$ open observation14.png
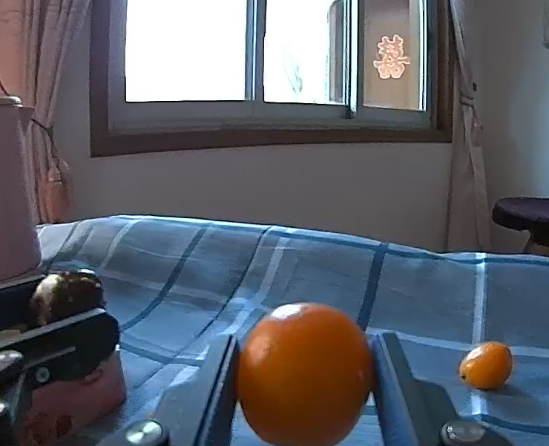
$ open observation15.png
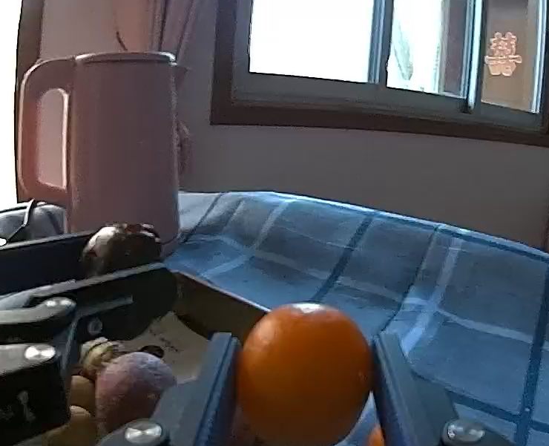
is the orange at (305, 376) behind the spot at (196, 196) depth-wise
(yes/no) No.
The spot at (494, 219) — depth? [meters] It's 1.95m away.
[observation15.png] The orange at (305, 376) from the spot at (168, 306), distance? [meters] Around 0.07m, point to point.
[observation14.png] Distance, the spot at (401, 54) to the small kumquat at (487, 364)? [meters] It comes to 2.21m.
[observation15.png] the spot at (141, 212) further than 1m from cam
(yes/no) No.
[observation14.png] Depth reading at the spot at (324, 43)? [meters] The depth is 1.85m.
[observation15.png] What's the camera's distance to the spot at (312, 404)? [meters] Close to 0.10m.
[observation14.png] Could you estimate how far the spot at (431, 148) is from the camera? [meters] About 2.26m from the camera.
